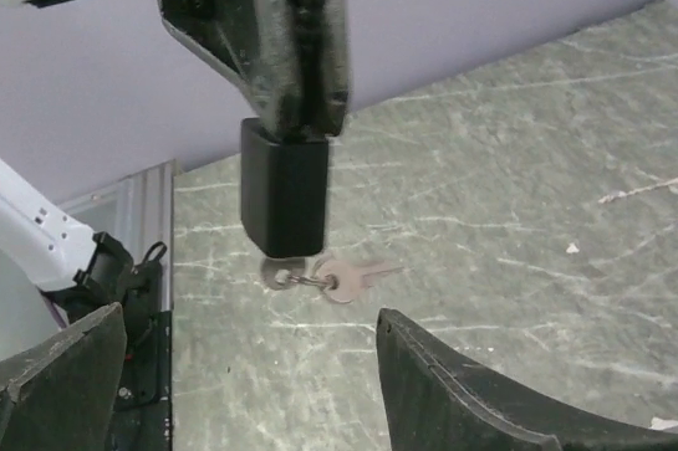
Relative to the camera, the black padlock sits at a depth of 0.14 m.
